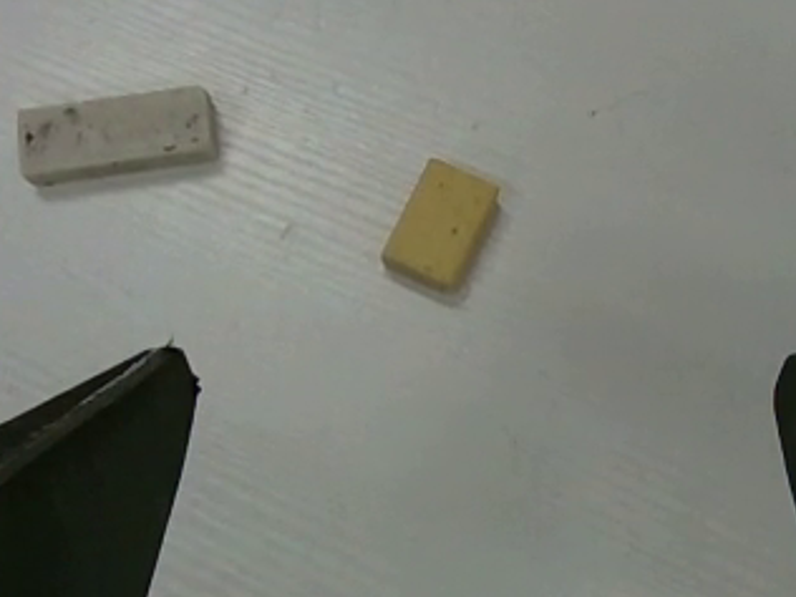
From the camera, how far is the pale eraser at (142, 132)? Answer in a sentence.
I'd estimate 28.0 cm.
gripper aperture needed for the pale eraser at (142, 132)? Tell me briefly.
Around 2.1 cm, I'd say.
Measure the width of the beige eraser at (449, 212) from the image. Tell me briefly.
roughly 2.3 cm
